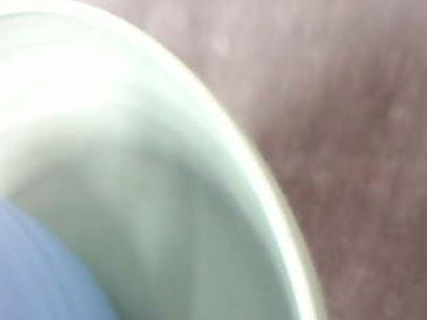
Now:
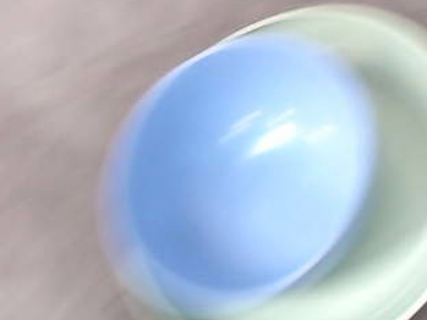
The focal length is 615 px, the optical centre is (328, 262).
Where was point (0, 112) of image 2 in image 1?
out of view
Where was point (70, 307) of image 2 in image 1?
out of view
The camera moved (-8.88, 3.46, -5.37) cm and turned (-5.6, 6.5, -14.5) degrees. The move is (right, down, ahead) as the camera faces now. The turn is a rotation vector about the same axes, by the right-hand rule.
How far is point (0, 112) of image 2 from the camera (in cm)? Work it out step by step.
In image 1: out of view, so can't triangulate
Depth by eye ≈ 44.7 cm
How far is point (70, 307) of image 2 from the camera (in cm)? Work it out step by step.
In image 1: out of view, so can't triangulate
Depth by eye ≈ 37.5 cm
